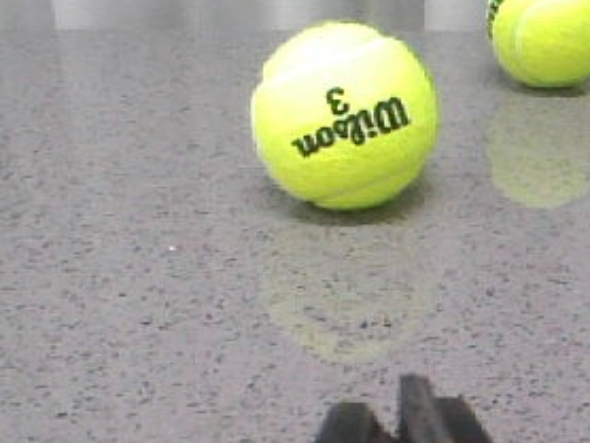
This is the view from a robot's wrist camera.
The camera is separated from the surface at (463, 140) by 45.1 centimeters.
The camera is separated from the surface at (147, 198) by 40.3 centimeters.
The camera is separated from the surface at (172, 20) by 65.8 centimeters.
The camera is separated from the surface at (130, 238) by 36.9 centimeters.
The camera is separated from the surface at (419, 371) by 28.1 centimeters.
